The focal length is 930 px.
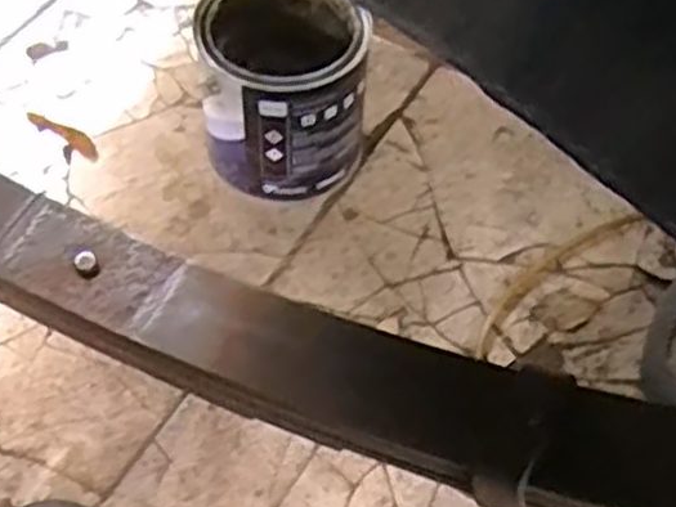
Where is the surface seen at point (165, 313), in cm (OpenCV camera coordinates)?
(-9.7, 3.4, 51.7)

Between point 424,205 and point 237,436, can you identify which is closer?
point 237,436

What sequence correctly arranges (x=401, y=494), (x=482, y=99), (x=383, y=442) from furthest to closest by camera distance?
(x=482, y=99)
(x=401, y=494)
(x=383, y=442)

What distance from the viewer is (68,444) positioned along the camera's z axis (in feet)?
2.373

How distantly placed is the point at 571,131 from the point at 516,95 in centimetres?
1.9

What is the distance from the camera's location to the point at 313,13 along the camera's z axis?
2.745 ft

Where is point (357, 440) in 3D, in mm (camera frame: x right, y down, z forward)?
(10, 99, 483)

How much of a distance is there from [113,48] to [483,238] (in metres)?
0.419

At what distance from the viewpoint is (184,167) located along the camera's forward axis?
0.864m

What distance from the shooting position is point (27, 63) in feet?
2.967

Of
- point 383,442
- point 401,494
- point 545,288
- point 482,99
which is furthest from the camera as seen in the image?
point 482,99

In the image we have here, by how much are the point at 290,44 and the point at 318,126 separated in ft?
0.410

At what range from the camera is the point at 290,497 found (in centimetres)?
71.0

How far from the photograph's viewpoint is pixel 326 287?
806 mm

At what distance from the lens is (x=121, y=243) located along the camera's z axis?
0.540m

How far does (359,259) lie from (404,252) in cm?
4.1

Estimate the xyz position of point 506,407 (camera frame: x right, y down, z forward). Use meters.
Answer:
(0.084, 0.077, 0.458)

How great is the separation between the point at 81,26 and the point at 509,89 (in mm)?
768

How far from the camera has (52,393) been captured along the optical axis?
2.439 feet

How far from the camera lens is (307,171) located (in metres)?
0.815

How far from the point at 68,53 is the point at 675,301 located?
61.2 cm

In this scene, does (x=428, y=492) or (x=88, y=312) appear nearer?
(x=88, y=312)
